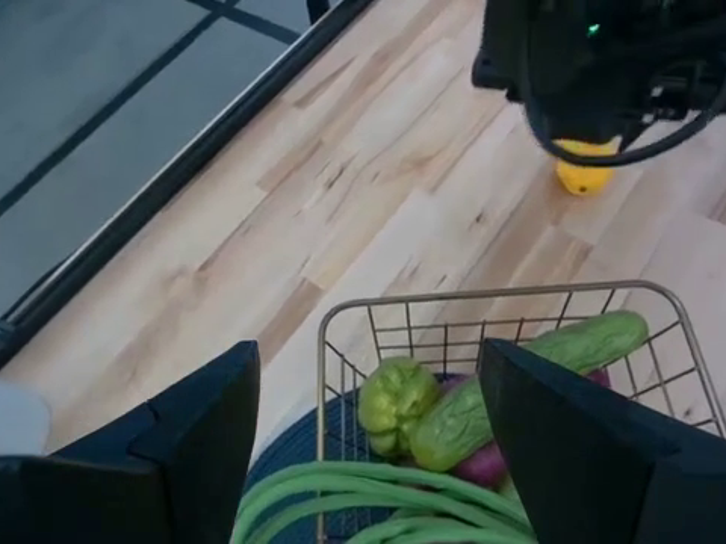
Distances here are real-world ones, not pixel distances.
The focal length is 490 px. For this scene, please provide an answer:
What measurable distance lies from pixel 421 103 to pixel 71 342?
46.3 centimetres

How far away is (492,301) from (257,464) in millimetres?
250

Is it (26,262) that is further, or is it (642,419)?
(26,262)

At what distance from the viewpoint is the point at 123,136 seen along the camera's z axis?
1.843 m

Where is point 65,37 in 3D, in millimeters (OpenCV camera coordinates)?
(-1403, -1112, 2198)

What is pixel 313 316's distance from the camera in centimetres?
46.4

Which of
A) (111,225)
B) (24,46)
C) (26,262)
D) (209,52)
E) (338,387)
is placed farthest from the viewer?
(24,46)

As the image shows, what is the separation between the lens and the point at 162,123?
1845 millimetres

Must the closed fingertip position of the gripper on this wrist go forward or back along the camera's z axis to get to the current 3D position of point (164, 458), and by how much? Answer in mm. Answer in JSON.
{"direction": "back", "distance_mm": 53}

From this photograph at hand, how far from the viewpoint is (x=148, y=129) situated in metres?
1.843

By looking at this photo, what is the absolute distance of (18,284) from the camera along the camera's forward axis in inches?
62.17

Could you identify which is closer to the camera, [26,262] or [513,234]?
[513,234]

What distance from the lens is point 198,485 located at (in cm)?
6.8

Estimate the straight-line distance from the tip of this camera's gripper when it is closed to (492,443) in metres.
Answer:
0.233

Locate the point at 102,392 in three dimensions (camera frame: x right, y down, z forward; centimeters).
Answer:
(-25.2, 11.6, 45.0)

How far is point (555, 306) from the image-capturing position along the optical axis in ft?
1.460

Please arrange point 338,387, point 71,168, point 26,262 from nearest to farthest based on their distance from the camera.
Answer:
point 338,387, point 26,262, point 71,168

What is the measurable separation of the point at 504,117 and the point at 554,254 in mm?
177

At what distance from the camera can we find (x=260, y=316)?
47.0 cm

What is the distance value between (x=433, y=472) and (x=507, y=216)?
11.10 inches

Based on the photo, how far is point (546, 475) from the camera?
0.082 metres

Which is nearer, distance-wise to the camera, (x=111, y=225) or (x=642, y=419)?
(x=642, y=419)

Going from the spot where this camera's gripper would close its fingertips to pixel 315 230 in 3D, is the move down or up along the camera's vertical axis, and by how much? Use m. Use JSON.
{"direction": "up", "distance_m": 0.063}

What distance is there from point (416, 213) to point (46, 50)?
2472 mm

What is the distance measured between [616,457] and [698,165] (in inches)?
21.01

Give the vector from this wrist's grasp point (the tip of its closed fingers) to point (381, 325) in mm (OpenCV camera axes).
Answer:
(15, 29, 344)

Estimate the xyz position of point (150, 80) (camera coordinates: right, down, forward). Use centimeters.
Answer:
(-88.7, -79.8, 197.6)
